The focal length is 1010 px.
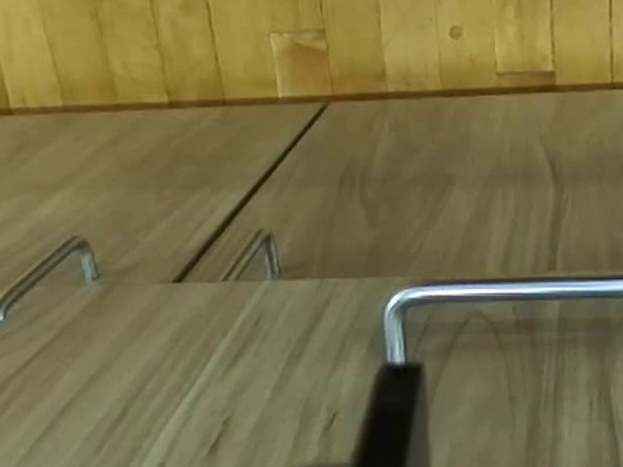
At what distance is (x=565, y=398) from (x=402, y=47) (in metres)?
0.763

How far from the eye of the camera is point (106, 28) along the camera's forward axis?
3.620ft

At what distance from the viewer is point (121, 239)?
27.38 inches

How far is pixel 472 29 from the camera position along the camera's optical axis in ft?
3.321

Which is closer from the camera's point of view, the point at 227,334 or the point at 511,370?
the point at 511,370

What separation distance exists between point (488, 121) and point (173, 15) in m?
0.381

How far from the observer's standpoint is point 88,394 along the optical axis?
36.8 centimetres

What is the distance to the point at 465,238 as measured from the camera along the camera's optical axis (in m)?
0.621

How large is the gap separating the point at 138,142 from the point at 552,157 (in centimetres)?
37.3

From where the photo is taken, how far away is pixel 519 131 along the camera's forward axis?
822mm

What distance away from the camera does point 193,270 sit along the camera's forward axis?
638 mm

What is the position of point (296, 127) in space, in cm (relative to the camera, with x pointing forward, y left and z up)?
(92.8, 1.0, 9.4)

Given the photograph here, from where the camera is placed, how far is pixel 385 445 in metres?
0.129

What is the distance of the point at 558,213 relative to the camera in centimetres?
64.3

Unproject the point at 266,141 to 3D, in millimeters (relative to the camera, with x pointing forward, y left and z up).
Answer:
(887, 35, 78)

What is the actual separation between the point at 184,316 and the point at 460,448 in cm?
15.9

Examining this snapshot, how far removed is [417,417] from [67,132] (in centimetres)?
88.5

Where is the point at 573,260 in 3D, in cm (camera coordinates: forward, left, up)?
(57.4, -15.1, -1.5)

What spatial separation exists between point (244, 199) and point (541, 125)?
0.259 meters
